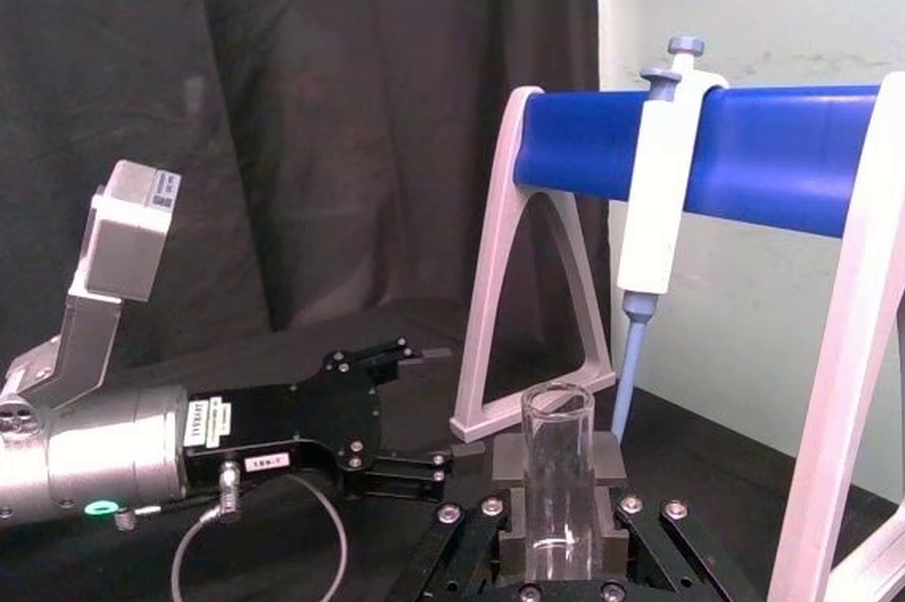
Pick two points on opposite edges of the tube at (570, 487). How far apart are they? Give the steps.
Actual size ~ 1.6 cm
Edges: (524, 491), (596, 486)
Apparent size = sqrt((596 - 524)**2 + (491 - 486)**2) = 72 px
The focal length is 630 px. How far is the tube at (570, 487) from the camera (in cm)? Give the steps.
Depth = focal length * actual size / apparent size = 630 * 1.6 / 72 = 14.0 cm
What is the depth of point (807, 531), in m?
0.28
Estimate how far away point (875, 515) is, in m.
0.41
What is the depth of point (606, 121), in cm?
40.3
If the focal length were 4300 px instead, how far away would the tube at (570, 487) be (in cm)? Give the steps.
Depth = focal length * actual size / apparent size = 4300 * 1.6 / 72 = 95.6 cm
